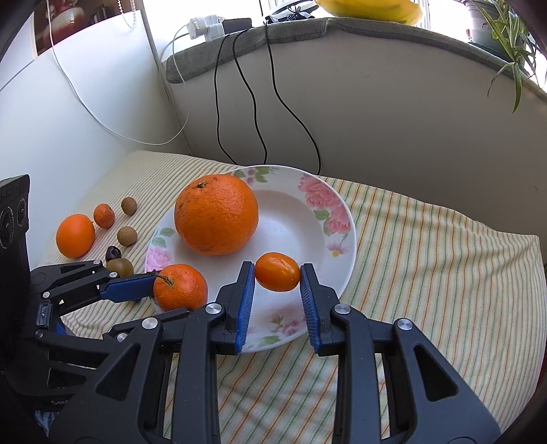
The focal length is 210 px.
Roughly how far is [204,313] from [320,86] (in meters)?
0.352

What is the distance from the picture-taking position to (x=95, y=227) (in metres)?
0.263

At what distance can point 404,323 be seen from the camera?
0.062 m

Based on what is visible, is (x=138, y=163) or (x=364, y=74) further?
(x=138, y=163)

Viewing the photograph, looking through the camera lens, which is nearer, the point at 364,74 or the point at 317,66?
the point at 364,74

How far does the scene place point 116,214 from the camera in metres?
0.273

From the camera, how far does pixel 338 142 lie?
365mm

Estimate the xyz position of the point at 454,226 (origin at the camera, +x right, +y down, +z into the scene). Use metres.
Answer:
(0.181, 0.011, 0.154)

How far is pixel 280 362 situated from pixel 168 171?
12.38 inches

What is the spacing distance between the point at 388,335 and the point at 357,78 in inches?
13.10

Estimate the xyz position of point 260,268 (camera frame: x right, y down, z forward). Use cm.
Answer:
(-0.8, 2.9, 11.4)

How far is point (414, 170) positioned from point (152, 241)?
0.410 metres

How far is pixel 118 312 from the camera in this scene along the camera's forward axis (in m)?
0.157

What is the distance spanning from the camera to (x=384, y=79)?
236 millimetres

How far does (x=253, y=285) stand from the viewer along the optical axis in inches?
4.30

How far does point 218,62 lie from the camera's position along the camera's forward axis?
0.326 meters

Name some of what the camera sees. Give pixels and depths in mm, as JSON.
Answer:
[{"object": "stemmed mandarin", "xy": [179, 286], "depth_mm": 114}, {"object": "small mandarin", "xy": [104, 216], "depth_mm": 239}, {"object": "large orange", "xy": [216, 214], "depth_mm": 147}, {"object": "small smooth orange fruit", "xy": [278, 271], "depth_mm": 110}]

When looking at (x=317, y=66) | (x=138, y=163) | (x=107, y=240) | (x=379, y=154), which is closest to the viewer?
(x=107, y=240)
